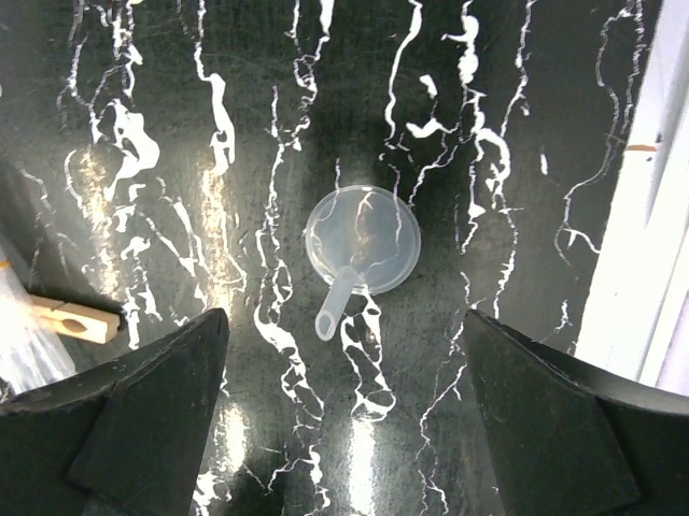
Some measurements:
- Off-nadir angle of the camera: 21 deg
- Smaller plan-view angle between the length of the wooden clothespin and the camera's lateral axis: 9 deg
